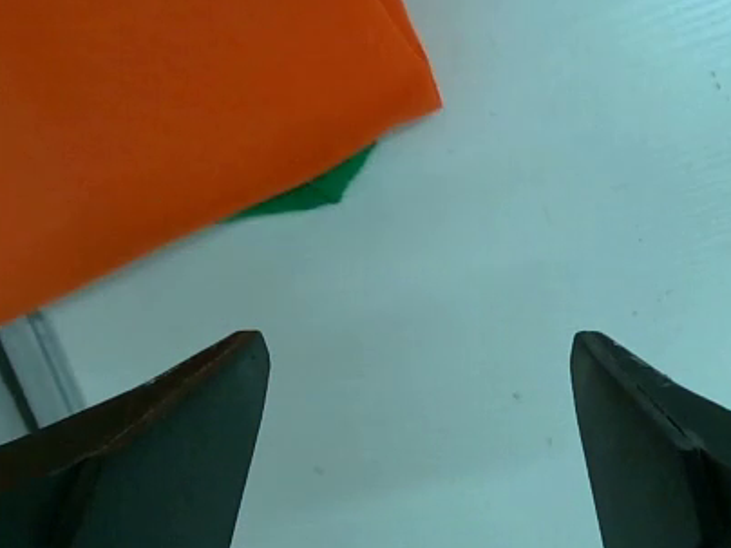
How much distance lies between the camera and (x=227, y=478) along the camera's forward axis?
0.129 meters

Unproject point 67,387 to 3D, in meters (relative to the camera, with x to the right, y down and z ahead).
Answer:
(-0.140, 0.054, 0.348)

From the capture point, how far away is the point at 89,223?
0.847ft

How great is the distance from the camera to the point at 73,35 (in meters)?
0.240

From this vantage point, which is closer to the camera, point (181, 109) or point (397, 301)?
point (181, 109)

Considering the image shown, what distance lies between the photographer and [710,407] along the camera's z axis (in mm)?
94

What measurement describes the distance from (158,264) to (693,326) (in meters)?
0.226

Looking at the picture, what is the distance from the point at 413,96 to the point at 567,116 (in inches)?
2.55

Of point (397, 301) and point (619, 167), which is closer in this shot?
point (619, 167)

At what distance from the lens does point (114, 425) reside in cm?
9.7

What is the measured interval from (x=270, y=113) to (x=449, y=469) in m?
0.170

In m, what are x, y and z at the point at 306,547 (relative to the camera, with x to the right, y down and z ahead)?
(-0.027, 0.128, 0.335)

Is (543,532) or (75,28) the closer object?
(75,28)

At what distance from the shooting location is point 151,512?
98 millimetres

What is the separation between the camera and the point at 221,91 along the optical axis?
0.771 ft

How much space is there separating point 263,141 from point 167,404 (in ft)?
0.483

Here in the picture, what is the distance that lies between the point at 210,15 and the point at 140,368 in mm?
172

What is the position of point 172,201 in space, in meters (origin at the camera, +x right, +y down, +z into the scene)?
(-0.066, -0.025, 0.252)

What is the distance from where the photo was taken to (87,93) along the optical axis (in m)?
0.243

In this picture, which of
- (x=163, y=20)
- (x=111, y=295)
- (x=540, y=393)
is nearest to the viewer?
(x=163, y=20)

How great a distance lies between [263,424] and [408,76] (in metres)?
0.174

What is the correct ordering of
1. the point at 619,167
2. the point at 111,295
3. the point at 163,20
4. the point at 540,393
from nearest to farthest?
the point at 163,20 → the point at 619,167 → the point at 540,393 → the point at 111,295

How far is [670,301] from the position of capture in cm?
26.5
